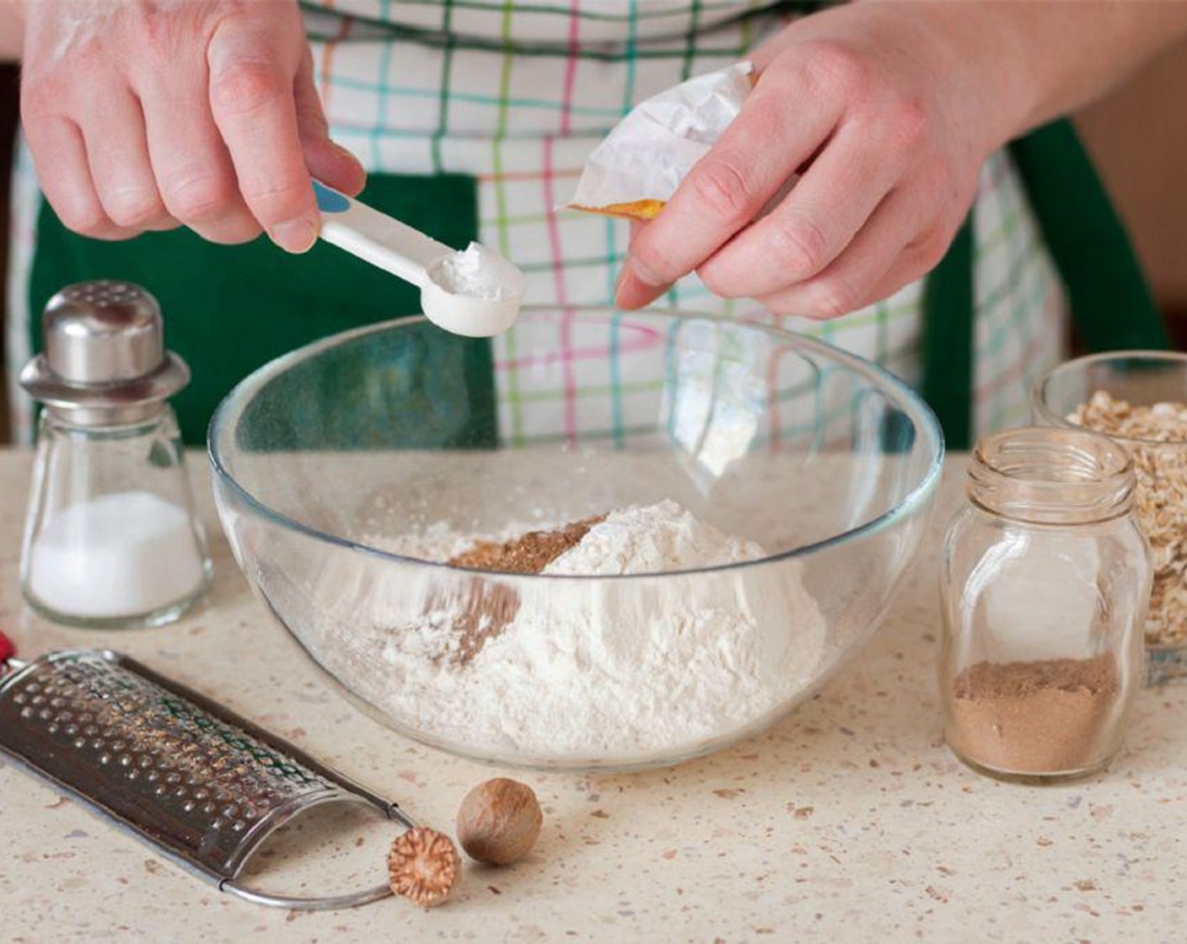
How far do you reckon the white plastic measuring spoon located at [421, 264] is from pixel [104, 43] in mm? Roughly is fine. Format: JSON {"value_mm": 114}
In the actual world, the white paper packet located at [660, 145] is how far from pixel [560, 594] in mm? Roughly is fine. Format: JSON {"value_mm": 162}
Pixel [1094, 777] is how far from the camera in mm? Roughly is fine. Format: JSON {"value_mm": 733}
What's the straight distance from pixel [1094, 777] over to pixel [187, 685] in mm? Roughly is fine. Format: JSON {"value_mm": 268}
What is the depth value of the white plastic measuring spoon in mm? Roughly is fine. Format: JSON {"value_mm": 746}
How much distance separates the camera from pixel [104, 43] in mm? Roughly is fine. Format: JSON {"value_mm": 755}
